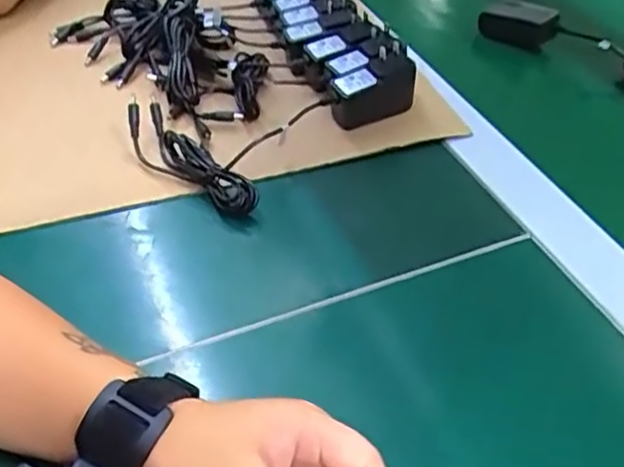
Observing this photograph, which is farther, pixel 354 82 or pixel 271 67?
pixel 271 67

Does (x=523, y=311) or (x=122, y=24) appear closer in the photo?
(x=523, y=311)

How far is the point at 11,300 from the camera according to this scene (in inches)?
13.49

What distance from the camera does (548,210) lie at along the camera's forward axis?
476 mm

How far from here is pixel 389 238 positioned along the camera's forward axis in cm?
45.6

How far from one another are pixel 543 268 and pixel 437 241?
0.074 meters

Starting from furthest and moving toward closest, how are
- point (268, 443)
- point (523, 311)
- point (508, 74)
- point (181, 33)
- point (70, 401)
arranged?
1. point (508, 74)
2. point (181, 33)
3. point (523, 311)
4. point (70, 401)
5. point (268, 443)

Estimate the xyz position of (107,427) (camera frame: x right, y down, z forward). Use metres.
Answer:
(-0.090, 0.085, 0.288)

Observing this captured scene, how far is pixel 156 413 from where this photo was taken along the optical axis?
28.5 centimetres

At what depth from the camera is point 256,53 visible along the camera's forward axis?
59.9cm

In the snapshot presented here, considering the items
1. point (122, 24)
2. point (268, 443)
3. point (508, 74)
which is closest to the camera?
point (268, 443)

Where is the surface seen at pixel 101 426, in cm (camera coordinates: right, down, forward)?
(-9.3, 8.5, 28.9)

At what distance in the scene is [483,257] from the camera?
44.4 cm

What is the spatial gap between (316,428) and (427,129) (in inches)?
12.19

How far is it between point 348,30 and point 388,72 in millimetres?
55

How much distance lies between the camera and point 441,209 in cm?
49.2

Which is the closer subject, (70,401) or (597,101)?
(70,401)

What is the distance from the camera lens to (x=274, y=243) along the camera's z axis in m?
0.459

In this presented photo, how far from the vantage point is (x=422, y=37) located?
0.858 meters

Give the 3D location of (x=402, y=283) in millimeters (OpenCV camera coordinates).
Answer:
(60, 33, 435)

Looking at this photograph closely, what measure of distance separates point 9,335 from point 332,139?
0.947 feet

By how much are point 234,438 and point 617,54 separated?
1.712ft

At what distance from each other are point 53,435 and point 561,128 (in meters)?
0.638
